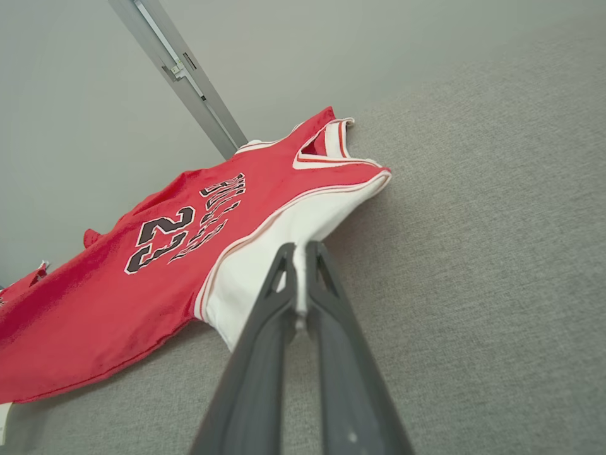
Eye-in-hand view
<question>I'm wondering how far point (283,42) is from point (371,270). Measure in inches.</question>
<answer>22.5</answer>
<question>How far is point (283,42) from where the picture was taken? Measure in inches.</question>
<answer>24.0</answer>
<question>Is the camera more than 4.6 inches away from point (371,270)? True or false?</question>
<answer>true</answer>
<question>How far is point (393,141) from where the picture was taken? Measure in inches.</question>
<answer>11.8</answer>
